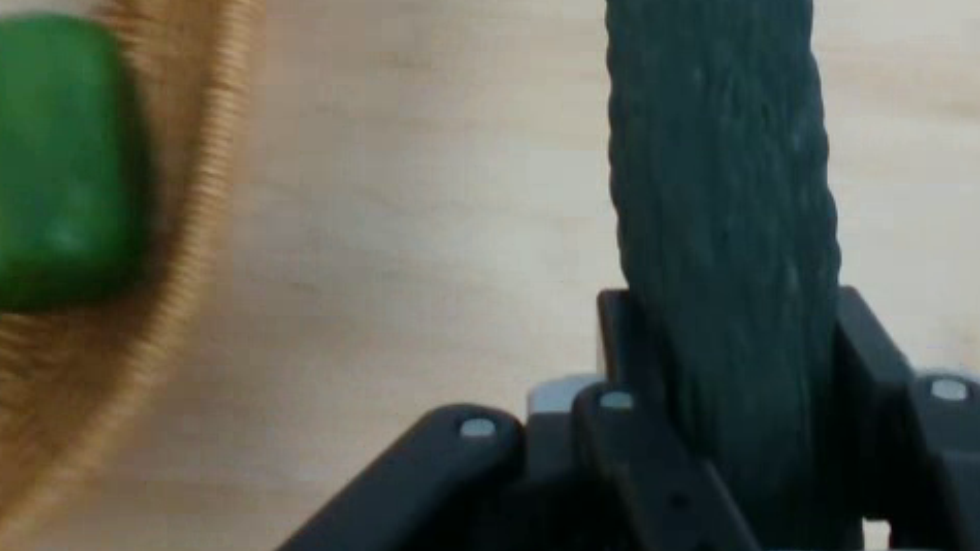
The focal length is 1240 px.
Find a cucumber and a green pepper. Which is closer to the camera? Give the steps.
Cucumber: at (716, 116), depth ≈ 16.8 cm
Green pepper: at (21, 155), depth ≈ 34.4 cm
Comparison: 16.8 < 34.4
Closer to the camera: cucumber
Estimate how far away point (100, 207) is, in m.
0.350
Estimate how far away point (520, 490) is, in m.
0.141
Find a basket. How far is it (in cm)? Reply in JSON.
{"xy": [223, 31], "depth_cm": 35.2}
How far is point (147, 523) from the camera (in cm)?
38.6
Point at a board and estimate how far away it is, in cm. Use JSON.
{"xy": [430, 178], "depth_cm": 41.9}
